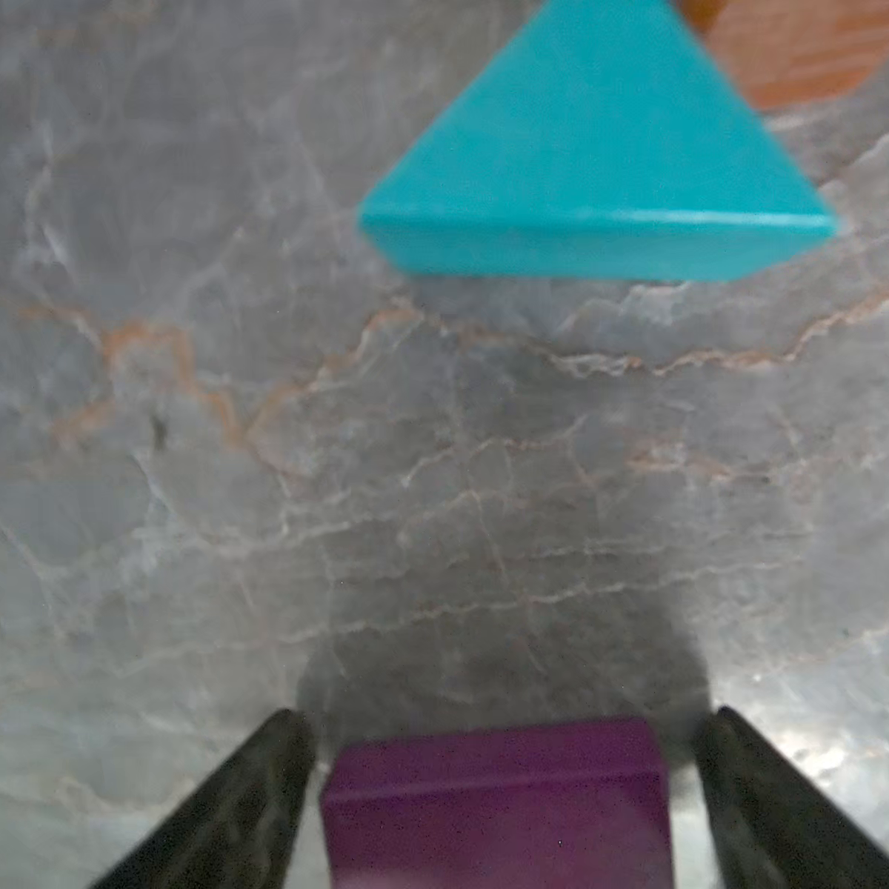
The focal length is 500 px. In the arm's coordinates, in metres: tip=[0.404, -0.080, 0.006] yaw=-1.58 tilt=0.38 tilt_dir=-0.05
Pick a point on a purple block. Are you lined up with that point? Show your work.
Purple block: at (493, 799)
Spot straight below the gripper: (499, 731)
Error right in the picture ≈ -0.002 m
Error up in the picture ≈ -0.004 m
Picture right, in the arm's axes = (cos(yaw), sin(yaw)) = (cos(-1.58), sin(-1.58)) = (-0.009, -1.000)
Picture up, in the arm's axes = (-sin(yaw), cos(yaw)) = (1.000, -0.009)
Move = error right · picture right + error up · picture up = -0.002 · (-0.009, -1.000) + (-0.004) · (1.000, -0.009) = (-0.004, 0.002) m
New position = tip + move = (0.404, -0.080) + (-0.004, 0.002) = (0.400, -0.078) m
Distance to move = √((-0.004)² + 0.002²) = 0.004 m
Lined up (within 0.02 m)? 0.004 < 0.02, so yes
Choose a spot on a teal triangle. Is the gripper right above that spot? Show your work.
Teal triangle: at (593, 153)
Spot straight below the gripper: (499, 731)
Error right in the picture ≈ 0.010 m
Error up in the picture ≈ 0.085 m
Picture right, in the arm's axes = (cos(yaw), sin(yaw)) = (cos(-1.58), sin(-1.58)) = (-0.009, -1.000)
Picture up, in the arm's axes = (-sin(yaw), cos(yaw)) = (1.000, -0.009)
Move = error right · picture right + error up · picture up = 0.010 · (-0.009, -1.000) + 0.085 · (1.000, -0.009) = (0.085, -0.011) m
New position = tip + move = (0.404, -0.080) + (0.085, -0.011) = (0.489, -0.091) m
Distance to move = √(0.085² + (-0.011)²) = 0.086 m
Lined up (within 0.02 m)? 0.086 ≥ 0.02, so no
